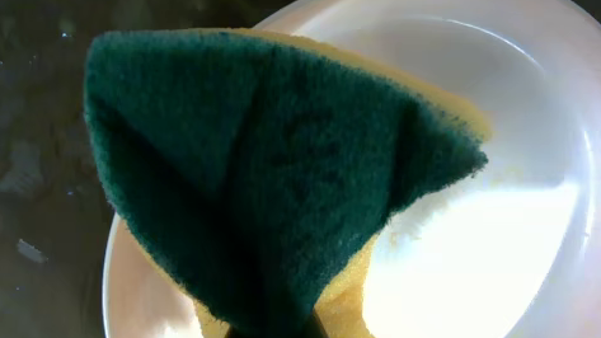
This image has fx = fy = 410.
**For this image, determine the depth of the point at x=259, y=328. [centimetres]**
7.7 centimetres

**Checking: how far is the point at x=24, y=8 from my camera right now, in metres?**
0.104 metres

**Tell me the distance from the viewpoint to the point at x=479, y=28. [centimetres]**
13.6 centimetres

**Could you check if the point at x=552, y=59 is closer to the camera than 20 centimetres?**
Yes

